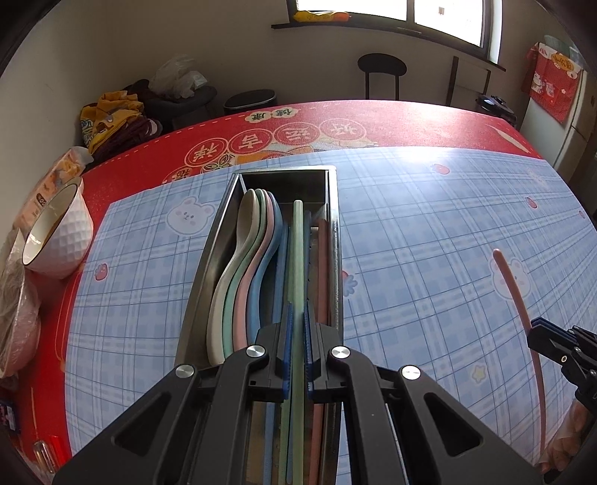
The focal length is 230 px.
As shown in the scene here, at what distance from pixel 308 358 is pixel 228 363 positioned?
2.9 centimetres

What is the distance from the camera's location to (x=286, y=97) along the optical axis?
95.6cm

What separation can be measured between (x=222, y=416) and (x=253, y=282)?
0.114m

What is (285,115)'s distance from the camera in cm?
36.6

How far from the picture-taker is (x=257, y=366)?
74 mm

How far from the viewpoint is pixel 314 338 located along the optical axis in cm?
8.8

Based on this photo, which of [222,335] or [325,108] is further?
[325,108]

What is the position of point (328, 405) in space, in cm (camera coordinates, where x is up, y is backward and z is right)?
(-7.9, -9.5, 1.6)

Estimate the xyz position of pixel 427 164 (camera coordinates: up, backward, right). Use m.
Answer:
(0.112, -0.258, 0.176)

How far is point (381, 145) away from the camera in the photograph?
28.7 centimetres

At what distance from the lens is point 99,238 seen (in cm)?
23.6

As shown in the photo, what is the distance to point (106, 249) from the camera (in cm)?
22.2

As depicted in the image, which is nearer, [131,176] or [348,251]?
[348,251]

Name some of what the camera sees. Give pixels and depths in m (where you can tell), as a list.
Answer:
- white textured bowl (55, 238)
- green chopstick (297, 261): 0.147 m
- metal utensil box (208, 257): 0.152 m
- blue plaid mat (429, 231): 0.197 m
- pink chopstick (322, 269): 0.149 m
- red tablecloth (149, 164): 0.327 m

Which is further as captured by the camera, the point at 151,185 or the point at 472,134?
the point at 472,134

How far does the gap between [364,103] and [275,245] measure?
0.394 meters

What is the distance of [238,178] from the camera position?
0.201 meters

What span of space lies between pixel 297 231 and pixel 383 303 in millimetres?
85
